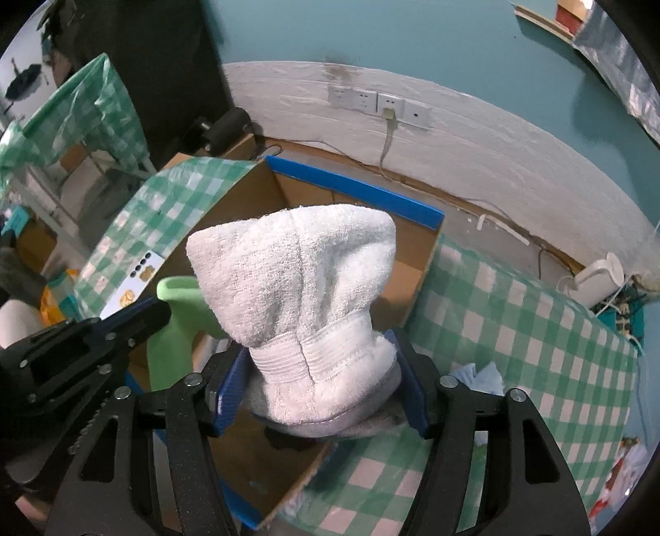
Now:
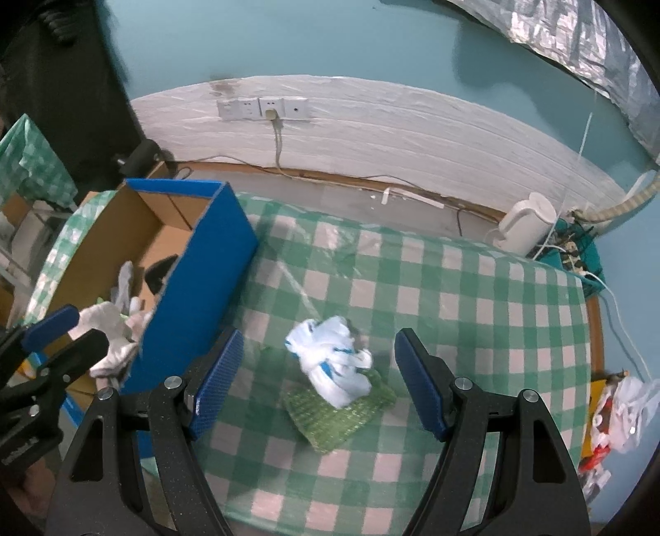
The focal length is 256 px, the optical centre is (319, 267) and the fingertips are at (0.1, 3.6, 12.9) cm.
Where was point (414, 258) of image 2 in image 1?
[544, 313]
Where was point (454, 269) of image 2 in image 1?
[567, 328]
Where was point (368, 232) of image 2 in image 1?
[516, 281]
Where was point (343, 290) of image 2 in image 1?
[492, 335]
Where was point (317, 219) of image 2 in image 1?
[479, 258]
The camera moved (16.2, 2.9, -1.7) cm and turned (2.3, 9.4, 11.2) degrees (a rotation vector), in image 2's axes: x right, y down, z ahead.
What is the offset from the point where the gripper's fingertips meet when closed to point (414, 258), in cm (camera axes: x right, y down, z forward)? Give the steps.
Match in image 1: (544, 313)
Lens distortion: too large to triangulate
Estimated depth ≈ 32.4 cm
Right of the camera ≈ 12.7 cm
Down from the camera ≈ -1.1 cm
Offset = (right, down, depth) - fingertips = (12.7, -1.1, 32.4) - (0.1, 3.6, 12.9) = (12.6, -4.7, 19.5) cm
Would closing now pinch that exact spot? no
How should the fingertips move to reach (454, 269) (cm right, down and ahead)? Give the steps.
Match in image 1: (567, 328)
Lens distortion: too large to triangulate
Estimated depth ≈ 31.5 cm
Right of the camera ≈ 18.6 cm
Down from the camera ≈ 0.4 cm
Offset = (right, down, depth) - fingertips = (18.6, 0.4, 31.5) - (0.1, 3.6, 12.9) = (18.5, -3.2, 18.6) cm
Would closing now pinch that exact spot? no
